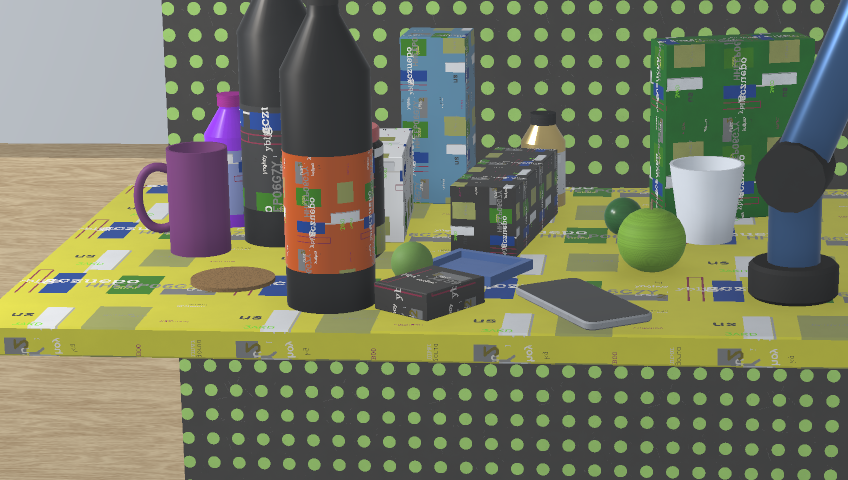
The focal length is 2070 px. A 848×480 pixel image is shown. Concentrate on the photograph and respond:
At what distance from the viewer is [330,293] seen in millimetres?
1999

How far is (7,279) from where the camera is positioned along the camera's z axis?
12.265ft

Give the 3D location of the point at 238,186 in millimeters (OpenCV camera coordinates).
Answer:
(-210, -60, 2343)

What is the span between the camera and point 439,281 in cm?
200.9

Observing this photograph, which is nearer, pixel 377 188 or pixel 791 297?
pixel 791 297

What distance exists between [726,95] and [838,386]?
658 millimetres

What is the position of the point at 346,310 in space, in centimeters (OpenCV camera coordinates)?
(-7.5, 6.8, 200.6)

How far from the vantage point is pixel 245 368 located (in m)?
2.90

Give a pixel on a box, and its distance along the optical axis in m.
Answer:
[723,104], 2.316 m

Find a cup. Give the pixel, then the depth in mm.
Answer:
(707,196), 2216 mm

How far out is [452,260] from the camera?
218.0 centimetres

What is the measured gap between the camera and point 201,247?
7.292ft

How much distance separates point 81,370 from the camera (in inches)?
148.26

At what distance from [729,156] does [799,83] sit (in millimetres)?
113

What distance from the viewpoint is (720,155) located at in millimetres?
2330

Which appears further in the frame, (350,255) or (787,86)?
(787,86)

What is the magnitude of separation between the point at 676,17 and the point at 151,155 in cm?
126.9

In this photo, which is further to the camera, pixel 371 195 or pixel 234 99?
pixel 234 99

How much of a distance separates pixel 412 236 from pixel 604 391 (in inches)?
25.60
